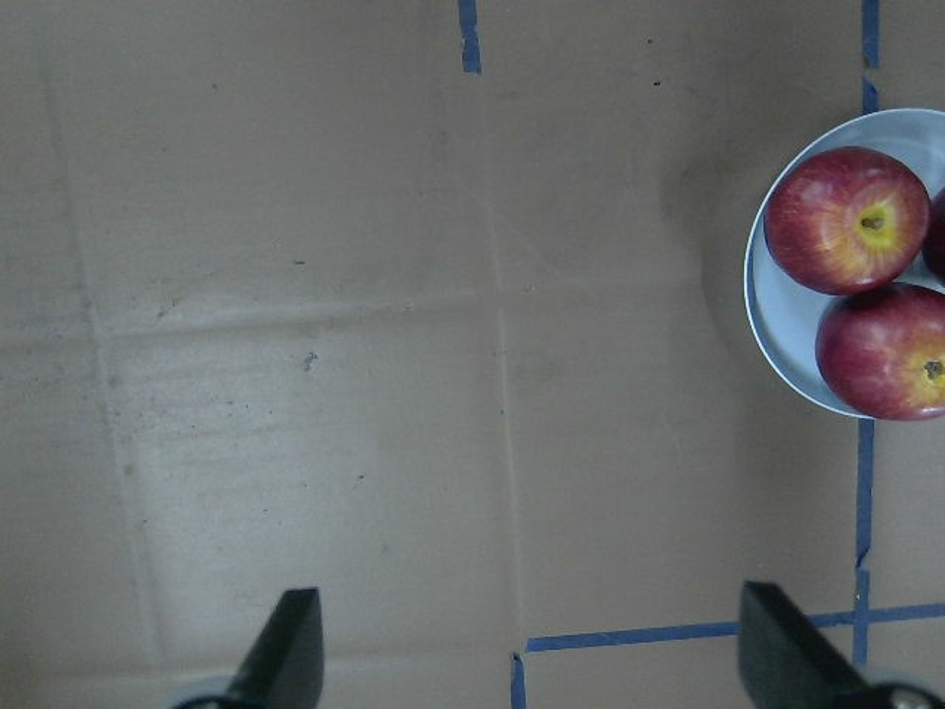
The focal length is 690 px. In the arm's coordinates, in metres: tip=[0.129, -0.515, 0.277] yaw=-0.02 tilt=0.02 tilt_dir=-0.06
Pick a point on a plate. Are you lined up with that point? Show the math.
Plate: at (786, 310)
Where the gripper would land: (491, 402)
Offset right in the picture ≈ 0.182 m
Offset up in the picture ≈ 0.055 m
Picture right, in the arm's axes = (cos(yaw), sin(yaw)) = (cos(-0.02), sin(-0.02)) = (1.000, -0.020)
Picture up, in the arm's axes = (-sin(yaw), cos(yaw)) = (0.020, 1.000)
Move = offset right × picture right + offset up × picture up = 0.182 × (1.000, -0.020) + 0.055 × (0.020, 1.000) = (0.183, 0.051) m
Goal = tip + move = (0.129, -0.515) + (0.183, 0.051) = (0.312, -0.464) m
Distance to move = √(0.183² + 0.051²) = 0.190 m
Lined up (within 0.02 m)? 0.190 ≥ 0.02, so no
